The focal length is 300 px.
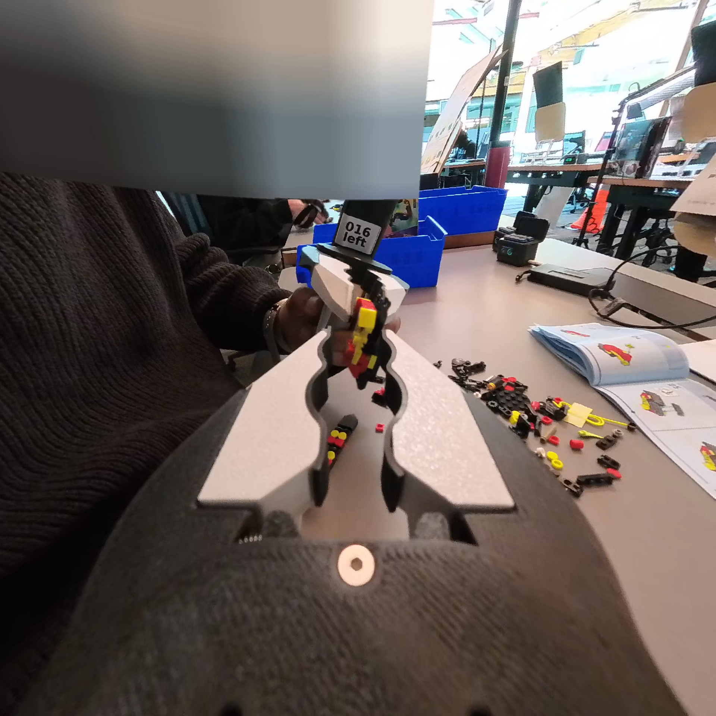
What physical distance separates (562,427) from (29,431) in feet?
1.296

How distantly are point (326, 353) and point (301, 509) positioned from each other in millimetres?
60

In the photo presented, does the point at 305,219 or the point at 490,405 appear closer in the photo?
the point at 490,405

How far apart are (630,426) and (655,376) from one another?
9.8 cm

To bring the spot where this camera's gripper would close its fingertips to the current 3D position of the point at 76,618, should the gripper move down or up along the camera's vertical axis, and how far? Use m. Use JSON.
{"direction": "down", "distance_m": 0.056}

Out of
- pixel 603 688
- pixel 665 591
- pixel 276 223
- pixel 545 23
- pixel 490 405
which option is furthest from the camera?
pixel 545 23

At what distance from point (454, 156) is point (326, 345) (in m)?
5.235

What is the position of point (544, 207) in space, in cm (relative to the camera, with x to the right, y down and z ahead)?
(187.7, -151.7, 302.0)

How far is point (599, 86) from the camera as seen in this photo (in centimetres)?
446.5

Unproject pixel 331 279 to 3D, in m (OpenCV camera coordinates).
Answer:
(-0.017, -0.049, 0.188)

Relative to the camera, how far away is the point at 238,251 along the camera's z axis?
1.066m

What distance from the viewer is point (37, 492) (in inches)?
6.25

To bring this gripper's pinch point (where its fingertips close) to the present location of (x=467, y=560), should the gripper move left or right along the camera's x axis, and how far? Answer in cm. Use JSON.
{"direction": "right", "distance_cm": 1.8}

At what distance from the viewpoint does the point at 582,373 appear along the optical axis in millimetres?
342

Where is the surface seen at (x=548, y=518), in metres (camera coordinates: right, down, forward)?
(0.038, 0.032, 0.061)

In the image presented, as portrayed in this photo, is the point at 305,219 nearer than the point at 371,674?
No

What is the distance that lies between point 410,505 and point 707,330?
1.847ft

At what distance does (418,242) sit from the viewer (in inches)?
21.74

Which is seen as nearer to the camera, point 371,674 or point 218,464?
point 371,674

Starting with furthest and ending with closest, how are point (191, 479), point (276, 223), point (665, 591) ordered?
point (276, 223) → point (665, 591) → point (191, 479)

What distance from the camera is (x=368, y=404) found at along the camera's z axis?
0.335 m

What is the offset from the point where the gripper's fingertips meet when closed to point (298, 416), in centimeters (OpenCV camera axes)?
(-1.7, 3.1, -6.8)

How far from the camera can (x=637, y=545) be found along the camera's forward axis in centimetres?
19.9

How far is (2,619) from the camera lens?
0.144 m

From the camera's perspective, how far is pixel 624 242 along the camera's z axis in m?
2.030

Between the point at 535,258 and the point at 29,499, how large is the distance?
86.8 cm

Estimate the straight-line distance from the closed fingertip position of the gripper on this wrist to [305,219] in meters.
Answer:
1.099
